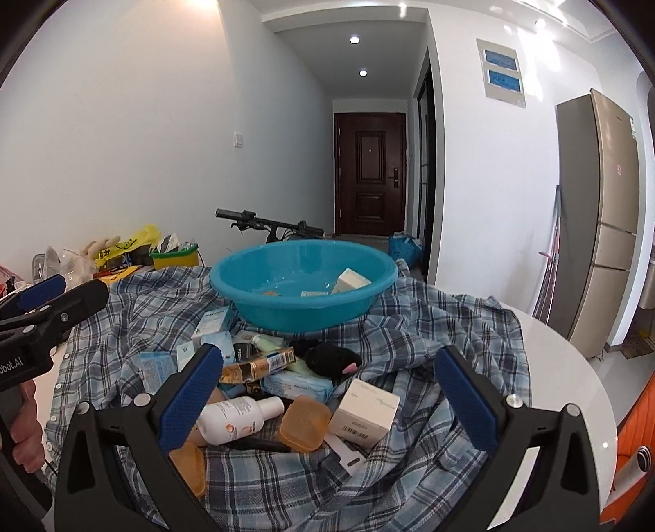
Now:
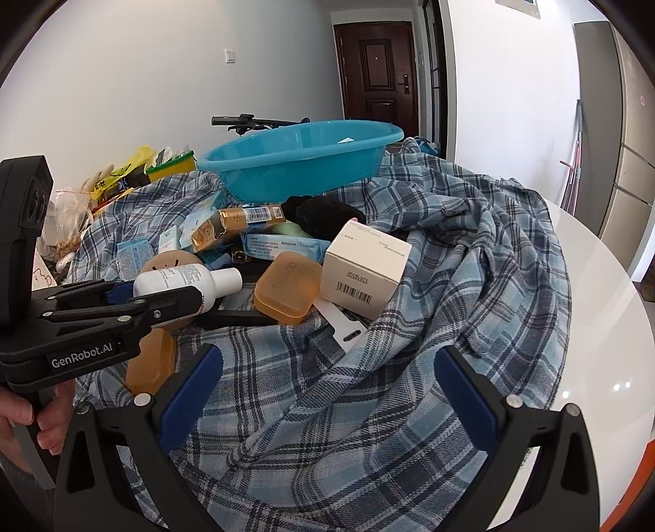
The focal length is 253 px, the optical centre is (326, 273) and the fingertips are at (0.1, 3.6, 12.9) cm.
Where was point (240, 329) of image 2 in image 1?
[265, 453]
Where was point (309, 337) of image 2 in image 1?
[321, 461]
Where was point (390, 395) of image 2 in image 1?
[383, 502]
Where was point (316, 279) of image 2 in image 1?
[325, 419]
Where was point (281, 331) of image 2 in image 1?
[300, 457]
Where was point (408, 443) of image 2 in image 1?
[395, 529]
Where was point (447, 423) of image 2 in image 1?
[423, 515]
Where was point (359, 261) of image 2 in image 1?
[361, 415]
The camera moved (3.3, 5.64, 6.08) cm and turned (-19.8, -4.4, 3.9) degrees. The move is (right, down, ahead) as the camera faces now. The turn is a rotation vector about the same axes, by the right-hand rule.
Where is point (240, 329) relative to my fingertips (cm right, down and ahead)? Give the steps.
Match in image 1: (265, 453)
Lens distortion: too large to triangulate
Depth ≈ 17.8 cm
Right of the camera ≈ -6.4 cm
Down from the camera ≈ 4.1 cm
Offset = (right, down, depth) - fingertips = (-6.4, 4.1, 17.8) - (0.1, 3.6, 12.9) = (-6.5, 0.5, 4.9) cm
Would the fingertips close on that exact spot? no
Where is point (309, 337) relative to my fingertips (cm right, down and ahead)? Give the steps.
Match in image 1: (321, 461)
Lens distortion: large, but it mostly cancels out here
Corrected for the turn = (321, 461) rotated by (19.8, 4.4, -3.9) degrees = (348, 349)
Shift in x = 348 - 309 = 39 px
Pixels from centre = 348 - 326 = 22 px
Depth = (focal length × move right - pixels from centre × move ahead) / shift = (253 × 3.3 - 22 × 6.08) / 39 = (834.9 - 133.76) / 39 = 701.14 / 39 = 18.0 cm
Right of the camera = (x - centre x) × depth / focal length = (309 - 326) × 18.0 / 253 = -1.2 cm
Down from the camera = (y - centre y) × depth / focal length = (337 - 273) × 18.0 / 253 = 4.6 cm
Offset = (right, down, depth) - fingertips = (-1.2, 4.6, 18.0) - (0.1, 3.6, 12.9) = (-1.3, 1.0, 5.1) cm
Would the fingertips close on that exact spot? no
